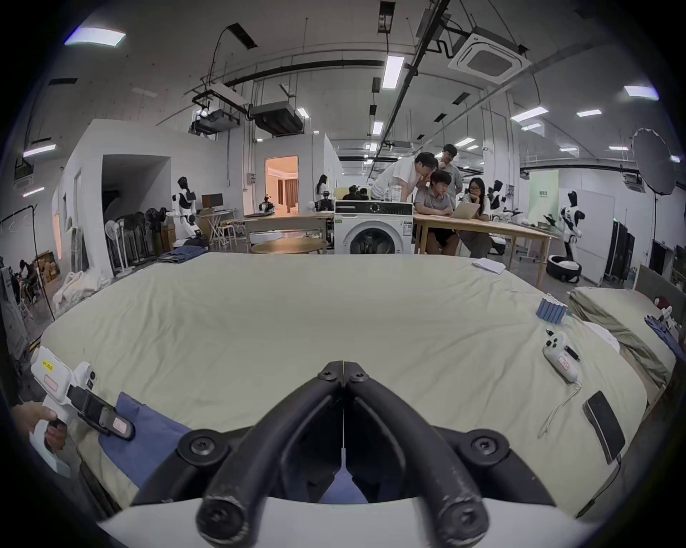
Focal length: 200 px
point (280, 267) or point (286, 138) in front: point (280, 267)
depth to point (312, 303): 52.9 cm
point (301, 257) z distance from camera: 99.2 cm
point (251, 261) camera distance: 91.5 cm
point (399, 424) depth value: 6.2 cm
